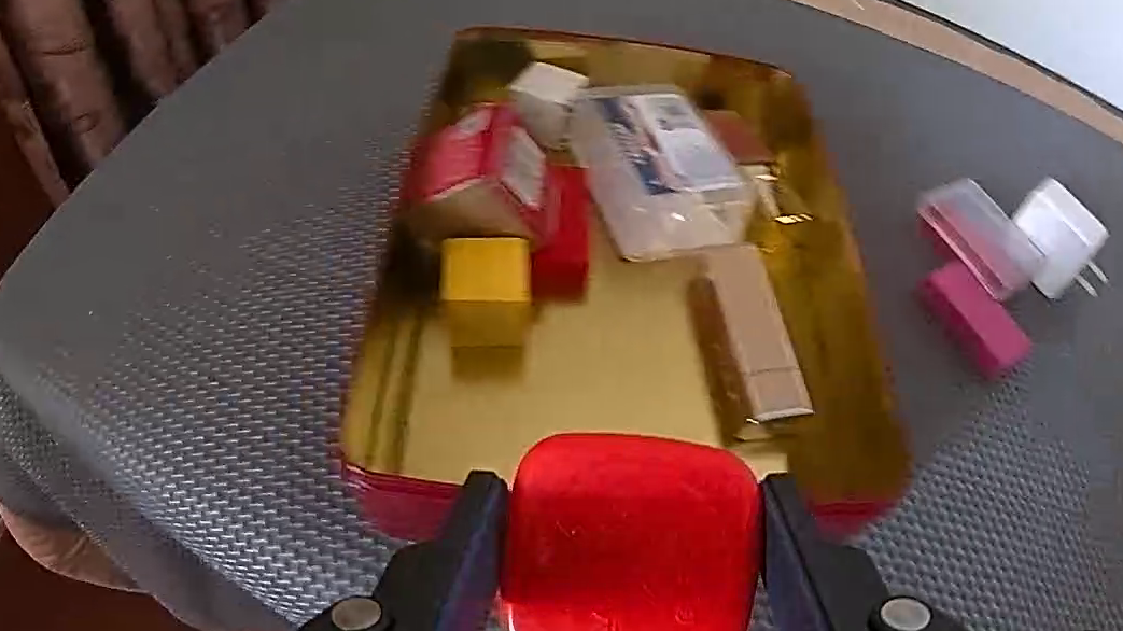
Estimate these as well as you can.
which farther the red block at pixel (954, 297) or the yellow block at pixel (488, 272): the red block
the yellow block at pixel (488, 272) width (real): 1.3 inches
